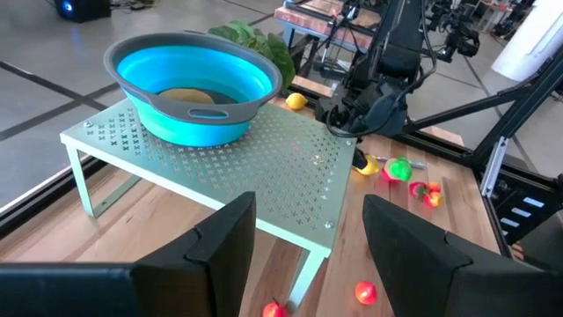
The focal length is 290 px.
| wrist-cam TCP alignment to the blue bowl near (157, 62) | Left by 18.2 centimetres; up by 4.9 centimetres. |
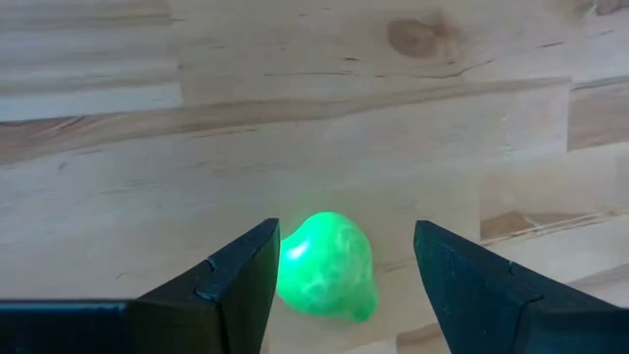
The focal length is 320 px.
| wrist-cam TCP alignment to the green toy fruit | Left by 0.6 centimetres; down by 3.1 centimetres. |
